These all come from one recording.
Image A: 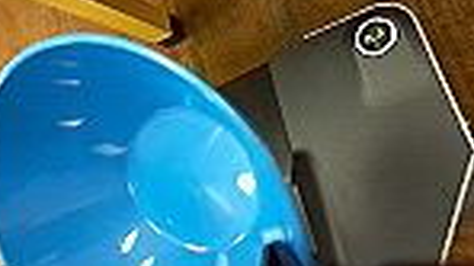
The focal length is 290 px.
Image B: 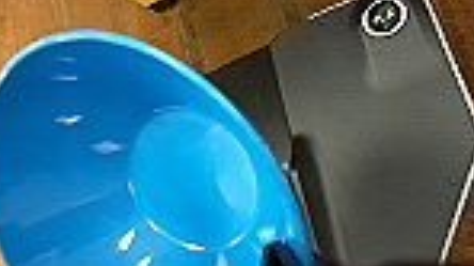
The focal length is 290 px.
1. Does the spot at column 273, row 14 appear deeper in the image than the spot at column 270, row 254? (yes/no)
yes
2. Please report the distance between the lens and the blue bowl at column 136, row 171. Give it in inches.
approximately 7.3 in
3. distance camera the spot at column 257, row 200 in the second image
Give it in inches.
approximately 6.2 in
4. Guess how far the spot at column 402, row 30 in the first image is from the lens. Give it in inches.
approximately 15.6 in
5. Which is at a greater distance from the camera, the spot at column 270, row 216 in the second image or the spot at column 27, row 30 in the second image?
the spot at column 27, row 30 in the second image
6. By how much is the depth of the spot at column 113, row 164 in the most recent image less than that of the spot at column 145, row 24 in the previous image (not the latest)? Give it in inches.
25.1 in
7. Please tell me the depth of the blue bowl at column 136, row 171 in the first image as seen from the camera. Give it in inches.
approximately 7.6 in
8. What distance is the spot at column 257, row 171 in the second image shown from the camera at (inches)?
approximately 6.0 in
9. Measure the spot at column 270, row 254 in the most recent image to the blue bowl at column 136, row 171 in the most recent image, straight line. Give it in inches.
approximately 4.2 in
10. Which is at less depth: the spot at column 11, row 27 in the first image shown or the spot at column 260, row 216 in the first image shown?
the spot at column 260, row 216 in the first image shown
